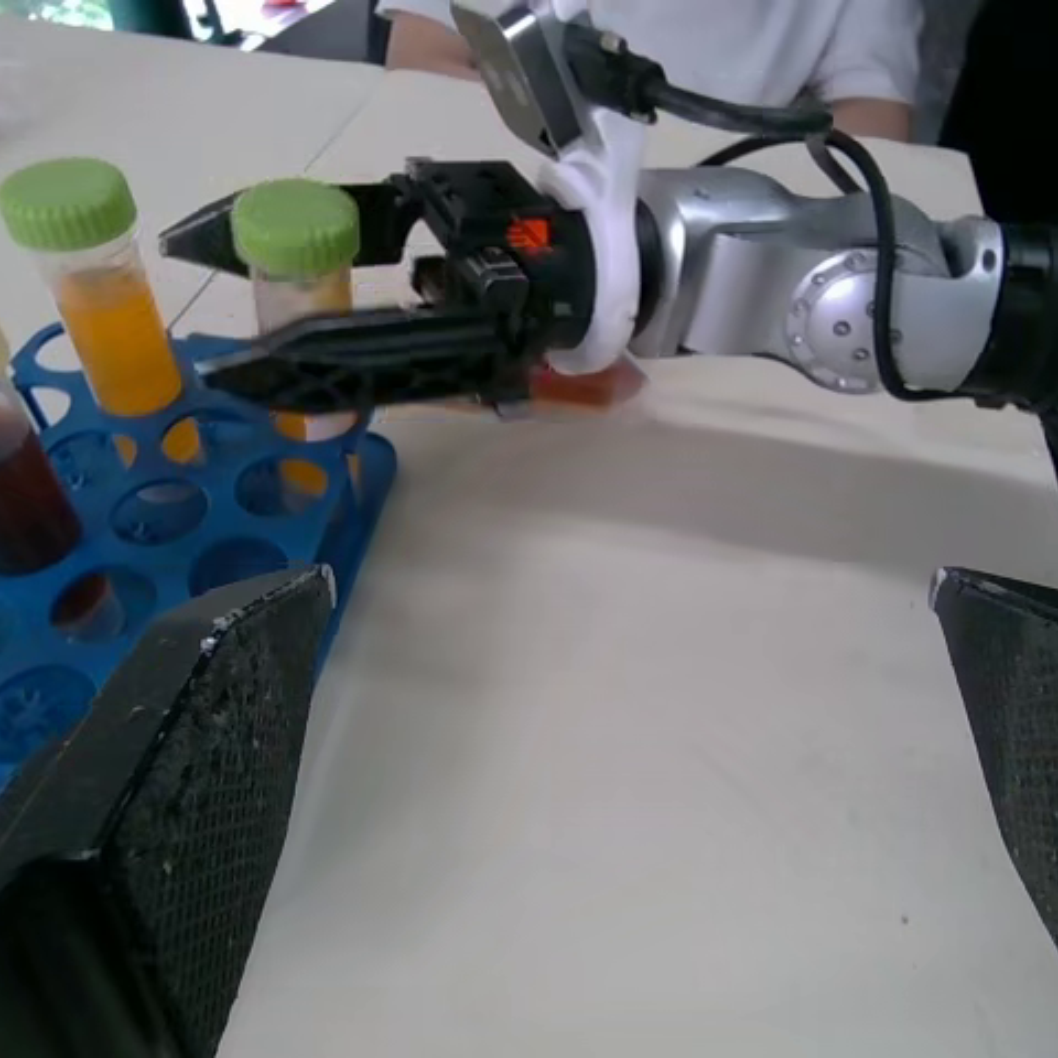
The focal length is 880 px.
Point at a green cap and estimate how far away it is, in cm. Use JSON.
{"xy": [69, 203], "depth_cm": 24.0}
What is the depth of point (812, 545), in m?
0.333
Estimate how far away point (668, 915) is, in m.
0.237
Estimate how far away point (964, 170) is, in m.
0.593
